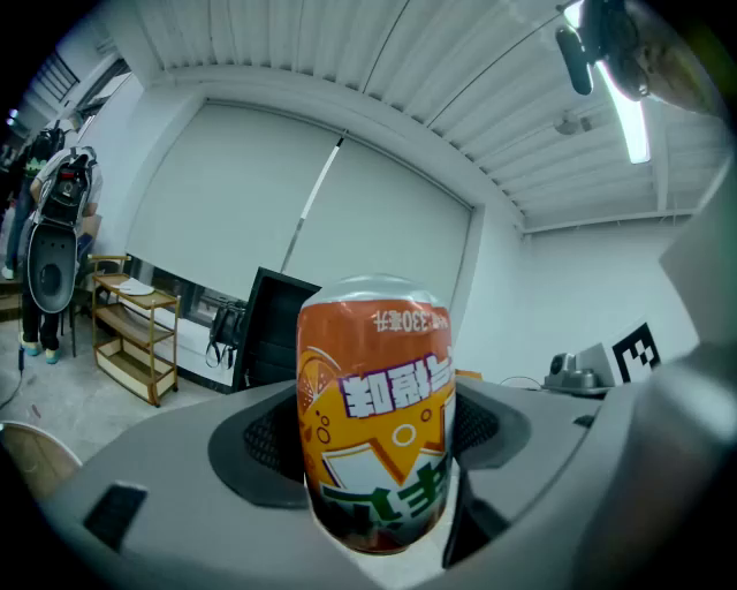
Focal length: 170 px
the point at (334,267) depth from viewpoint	142 centimetres
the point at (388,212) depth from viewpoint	155 centimetres
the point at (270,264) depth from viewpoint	126 centimetres
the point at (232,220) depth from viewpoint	112 centimetres
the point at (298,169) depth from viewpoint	126 centimetres
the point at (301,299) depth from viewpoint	107 centimetres
